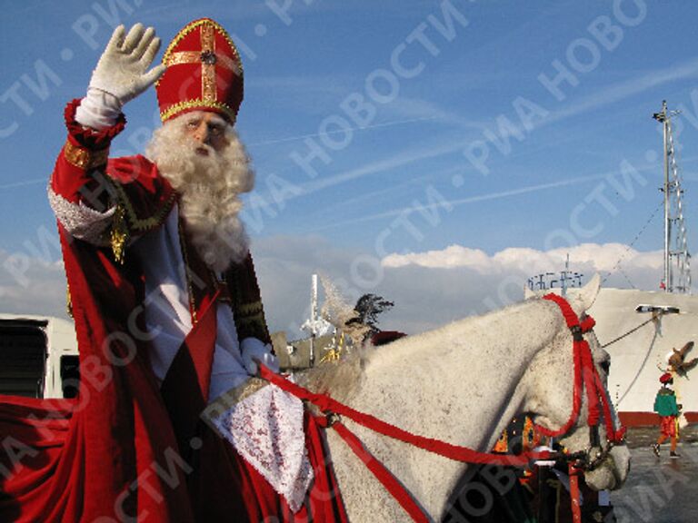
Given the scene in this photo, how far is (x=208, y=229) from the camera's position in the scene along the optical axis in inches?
124

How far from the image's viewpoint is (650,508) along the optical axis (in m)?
10.9

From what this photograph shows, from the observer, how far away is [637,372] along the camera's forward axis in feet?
75.9

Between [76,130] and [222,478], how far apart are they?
1343mm

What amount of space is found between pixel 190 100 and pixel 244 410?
1.45 m

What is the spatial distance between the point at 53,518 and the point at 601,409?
7.57ft

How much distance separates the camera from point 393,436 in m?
3.06

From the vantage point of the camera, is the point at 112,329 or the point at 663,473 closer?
the point at 112,329

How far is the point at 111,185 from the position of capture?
8.71 feet

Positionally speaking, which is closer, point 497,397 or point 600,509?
point 497,397

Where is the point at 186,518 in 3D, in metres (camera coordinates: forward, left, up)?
(2.62, 0.56, -0.89)

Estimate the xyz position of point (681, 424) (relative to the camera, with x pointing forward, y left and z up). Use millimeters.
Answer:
(22875, -10074, -4947)

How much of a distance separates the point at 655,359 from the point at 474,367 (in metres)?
22.1

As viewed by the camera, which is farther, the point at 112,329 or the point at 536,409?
the point at 536,409

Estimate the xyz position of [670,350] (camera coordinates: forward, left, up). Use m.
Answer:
(23.42, -9.98, -2.78)

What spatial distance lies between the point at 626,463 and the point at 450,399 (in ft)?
3.19

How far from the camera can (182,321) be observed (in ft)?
9.95

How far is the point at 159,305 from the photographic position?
299cm

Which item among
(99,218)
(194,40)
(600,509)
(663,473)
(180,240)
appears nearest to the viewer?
(99,218)

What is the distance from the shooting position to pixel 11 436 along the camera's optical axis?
2.74 meters

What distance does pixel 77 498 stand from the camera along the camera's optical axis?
8.54ft

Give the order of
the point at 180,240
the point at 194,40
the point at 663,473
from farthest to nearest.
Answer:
1. the point at 663,473
2. the point at 194,40
3. the point at 180,240

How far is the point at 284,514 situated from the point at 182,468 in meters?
0.42
